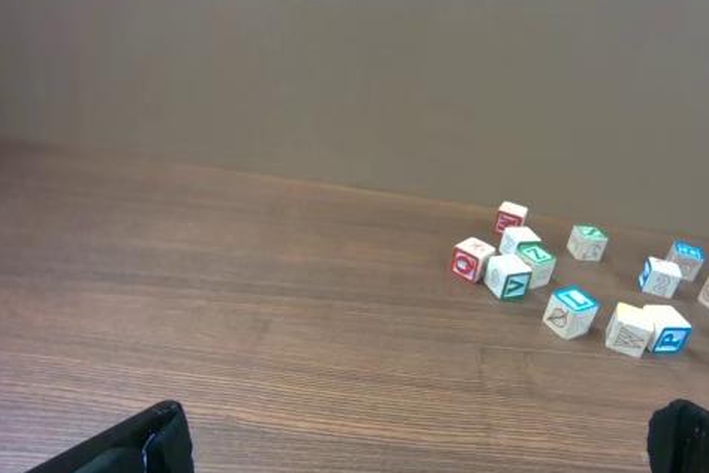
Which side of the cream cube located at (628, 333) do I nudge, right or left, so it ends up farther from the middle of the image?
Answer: left
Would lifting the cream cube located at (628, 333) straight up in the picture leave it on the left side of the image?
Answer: no
